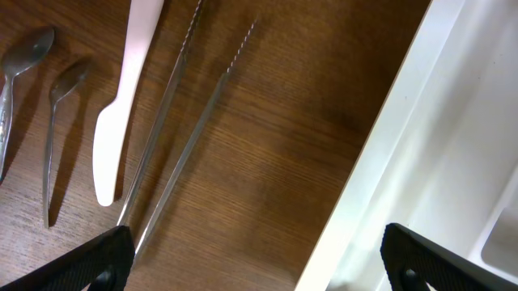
[INFO] the white plastic knife offset from gripper (L/R) (cm; positive means left): +10.6
[INFO] the white plastic knife offset from the jaw tips along pointing direction (cm): 11.4
[INFO] the white plastic knife offset above or below gripper aim (wrist camera) (cm; count up as positive): +0.5
